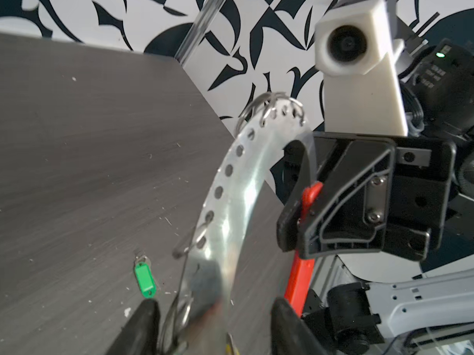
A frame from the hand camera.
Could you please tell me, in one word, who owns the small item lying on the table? Unknown
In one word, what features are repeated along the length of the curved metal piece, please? Holes
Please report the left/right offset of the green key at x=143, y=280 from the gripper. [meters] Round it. left: 0.10
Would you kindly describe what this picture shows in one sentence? A curved, shiny metal strip with holes is seen close up in front of a black robot gripper with a red object, above a dark grey surface with a small green tag on it.
